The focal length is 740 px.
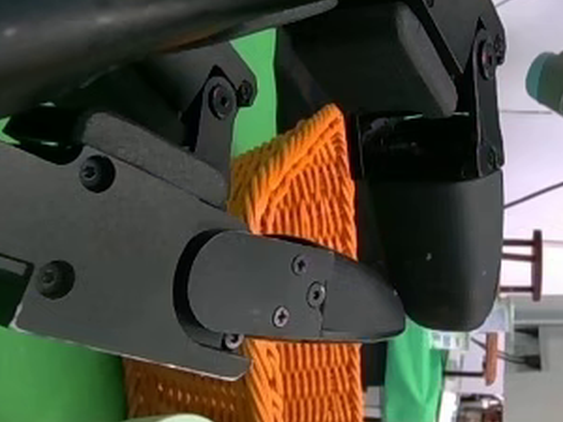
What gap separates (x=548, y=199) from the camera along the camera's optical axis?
217.7cm

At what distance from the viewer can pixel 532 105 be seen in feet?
6.629

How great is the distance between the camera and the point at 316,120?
0.411 meters

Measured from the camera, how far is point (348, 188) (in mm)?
490

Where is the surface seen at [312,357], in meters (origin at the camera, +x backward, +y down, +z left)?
(-0.523, 0.102, -0.023)

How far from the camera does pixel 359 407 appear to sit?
54.3cm

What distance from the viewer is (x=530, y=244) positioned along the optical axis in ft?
4.255

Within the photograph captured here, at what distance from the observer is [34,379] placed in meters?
0.325

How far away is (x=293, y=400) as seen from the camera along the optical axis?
527 mm

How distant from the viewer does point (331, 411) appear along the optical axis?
53.8cm
